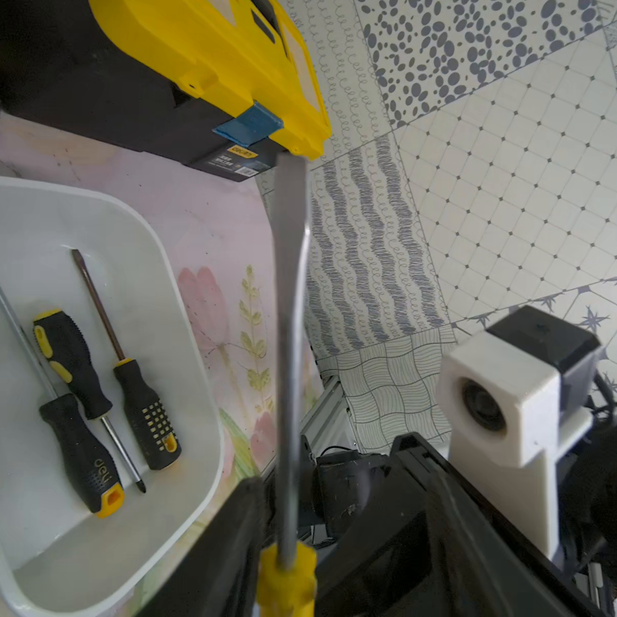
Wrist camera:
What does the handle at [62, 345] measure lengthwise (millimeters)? 82mm.
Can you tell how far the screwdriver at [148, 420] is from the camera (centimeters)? 29.6cm.
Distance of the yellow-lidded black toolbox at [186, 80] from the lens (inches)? 11.2in.
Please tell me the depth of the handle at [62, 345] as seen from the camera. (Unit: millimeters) 251mm.
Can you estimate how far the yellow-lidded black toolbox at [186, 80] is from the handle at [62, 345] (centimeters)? 21.6cm.
